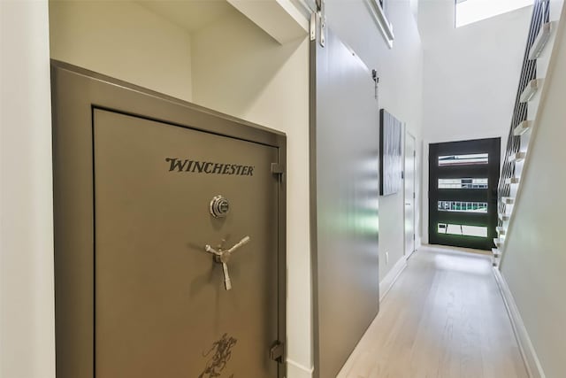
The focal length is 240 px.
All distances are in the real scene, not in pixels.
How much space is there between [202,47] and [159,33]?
1.01ft

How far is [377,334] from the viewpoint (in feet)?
6.48

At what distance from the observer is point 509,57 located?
439 centimetres

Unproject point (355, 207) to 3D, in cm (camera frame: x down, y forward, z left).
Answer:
(14, 178, -52)

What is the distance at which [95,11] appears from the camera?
4.96 ft

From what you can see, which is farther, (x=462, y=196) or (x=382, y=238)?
(x=462, y=196)

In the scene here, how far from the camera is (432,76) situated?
5.11m

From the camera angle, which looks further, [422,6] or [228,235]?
[422,6]

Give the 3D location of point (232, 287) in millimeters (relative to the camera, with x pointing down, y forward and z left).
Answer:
(458, 1140, 237)

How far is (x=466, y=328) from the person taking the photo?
6.64ft

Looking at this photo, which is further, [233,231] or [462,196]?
[462,196]

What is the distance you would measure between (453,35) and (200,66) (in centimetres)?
551

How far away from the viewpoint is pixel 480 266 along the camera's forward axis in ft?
11.6

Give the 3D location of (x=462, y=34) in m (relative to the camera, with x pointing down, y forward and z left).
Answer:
(-3.06, 4.85, -3.56)

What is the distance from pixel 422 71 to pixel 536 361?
5.30 m

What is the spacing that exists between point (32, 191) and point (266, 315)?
1160 mm

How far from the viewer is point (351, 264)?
5.67 feet

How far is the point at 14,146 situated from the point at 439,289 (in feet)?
11.6

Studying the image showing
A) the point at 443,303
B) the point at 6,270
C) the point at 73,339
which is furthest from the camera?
the point at 443,303

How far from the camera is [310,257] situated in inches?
53.6

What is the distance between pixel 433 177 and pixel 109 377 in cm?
566

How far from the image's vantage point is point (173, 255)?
901 millimetres

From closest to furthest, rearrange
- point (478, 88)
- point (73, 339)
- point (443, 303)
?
point (73, 339)
point (443, 303)
point (478, 88)
